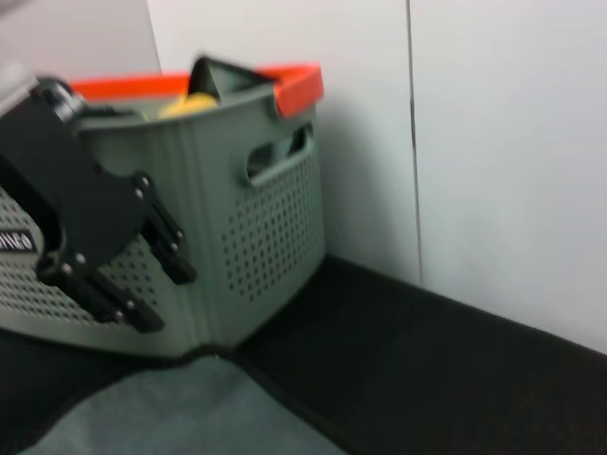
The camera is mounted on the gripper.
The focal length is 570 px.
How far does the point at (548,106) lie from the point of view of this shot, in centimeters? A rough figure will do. I'd say 45 cm.
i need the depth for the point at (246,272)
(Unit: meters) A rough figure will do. Estimated at 0.47 m.
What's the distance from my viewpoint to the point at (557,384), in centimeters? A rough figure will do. That's 42 cm.
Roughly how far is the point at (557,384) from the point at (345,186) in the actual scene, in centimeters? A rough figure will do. Roughly 30 cm in a straight line.
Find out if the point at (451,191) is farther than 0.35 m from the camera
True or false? True
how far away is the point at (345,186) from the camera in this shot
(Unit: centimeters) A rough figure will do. I'd say 64 cm.
